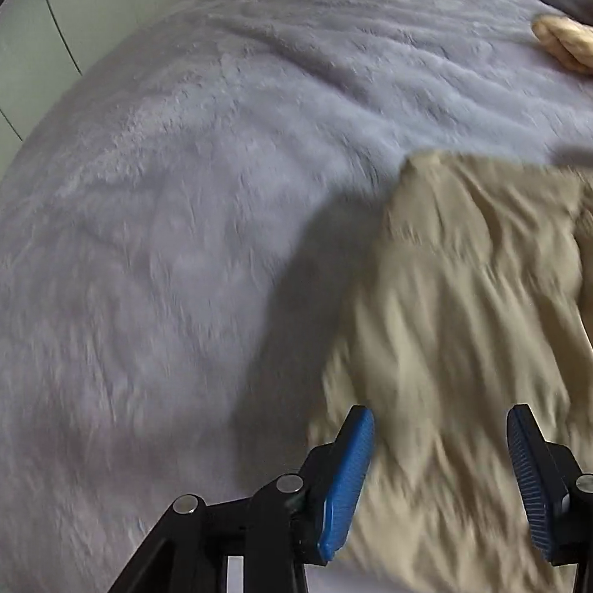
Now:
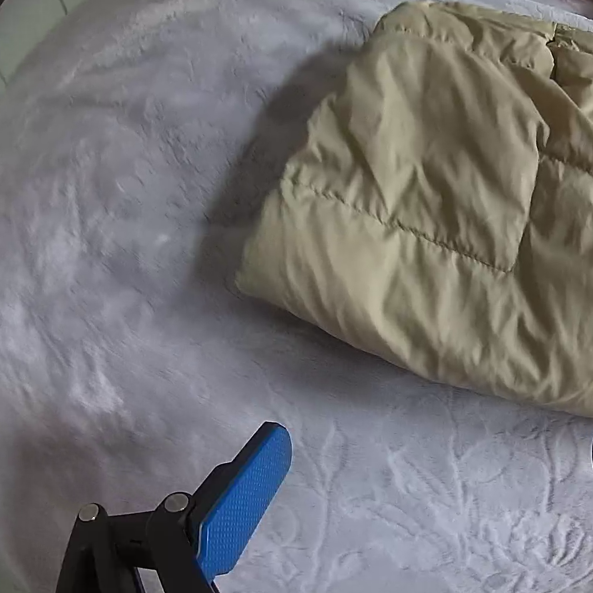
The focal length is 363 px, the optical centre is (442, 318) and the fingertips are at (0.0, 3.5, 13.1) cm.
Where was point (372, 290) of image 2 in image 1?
[401, 554]
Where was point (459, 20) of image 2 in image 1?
[474, 205]
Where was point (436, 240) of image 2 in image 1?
[455, 511]
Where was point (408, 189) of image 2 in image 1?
[429, 467]
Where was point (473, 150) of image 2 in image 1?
[491, 424]
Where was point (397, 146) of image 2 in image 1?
[417, 423]
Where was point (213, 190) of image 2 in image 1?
[237, 393]
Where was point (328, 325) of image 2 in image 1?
[369, 570]
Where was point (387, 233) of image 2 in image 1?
[412, 509]
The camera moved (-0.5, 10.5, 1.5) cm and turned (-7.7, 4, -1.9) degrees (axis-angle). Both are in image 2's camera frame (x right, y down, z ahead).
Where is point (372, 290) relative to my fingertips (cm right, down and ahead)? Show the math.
Match in image 1: (401, 554)
Lens distortion: too large to triangulate
Depth by eye ≈ 14.5 cm
Right of the camera = (x - centre x) * depth / focal length = (372 - 442) * 14.5 / 363 = -2.8 cm
Down from the camera = (y - centre y) * depth / focal length = (290 - 318) * 14.5 / 363 = -1.1 cm
Offset = (right, down, depth) - fingertips = (-2.8, -1.1, 14.5) - (0.0, 3.5, 13.1) = (-2.8, -4.6, 1.4) cm
Would the fingertips close on that exact spot? no
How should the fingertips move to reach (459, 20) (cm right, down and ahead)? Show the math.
Match in image 1: (474, 205)
Lens distortion: too large to triangulate
Depth by eye ≈ 16.5 cm
Right of the camera ≈ 1.0 cm
Down from the camera ≈ -18.1 cm
Offset = (right, down, depth) - fingertips = (1.0, -18.1, 16.5) - (0.0, 3.5, 13.1) = (1.0, -21.6, 3.4) cm
Would the fingertips close on that exact spot? no
